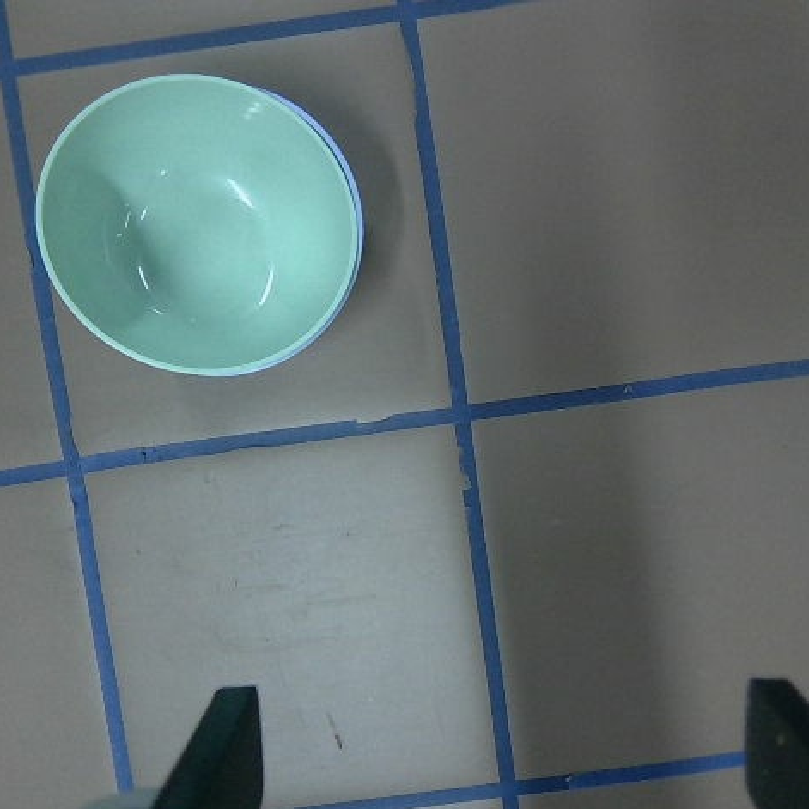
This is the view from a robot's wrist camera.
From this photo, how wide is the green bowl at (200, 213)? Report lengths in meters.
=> 0.160 metres
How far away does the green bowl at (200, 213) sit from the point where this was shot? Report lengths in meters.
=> 0.473 metres
